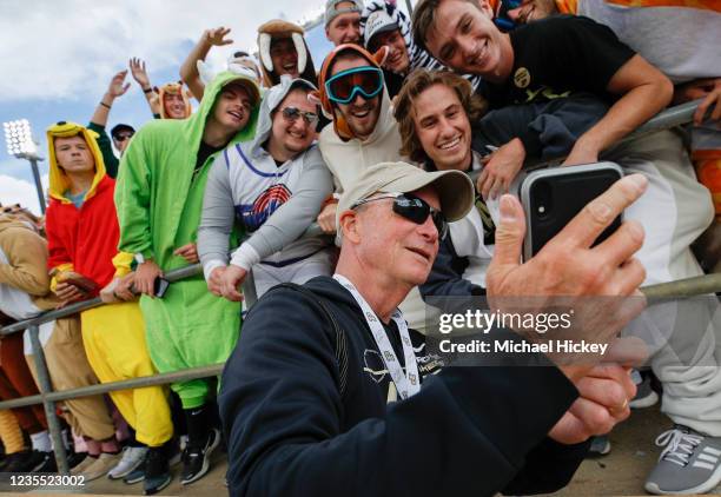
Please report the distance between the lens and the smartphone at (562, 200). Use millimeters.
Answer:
495 millimetres.
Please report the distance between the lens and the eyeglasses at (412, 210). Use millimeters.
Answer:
907 millimetres.
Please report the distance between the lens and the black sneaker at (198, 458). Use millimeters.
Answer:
1615 millimetres.
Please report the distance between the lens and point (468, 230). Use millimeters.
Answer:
1164 millimetres.
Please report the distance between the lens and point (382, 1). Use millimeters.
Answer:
2047 millimetres.
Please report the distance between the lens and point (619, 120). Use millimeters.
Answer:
967 millimetres.
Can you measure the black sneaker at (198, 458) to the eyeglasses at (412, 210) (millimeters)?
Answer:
1166 millimetres.
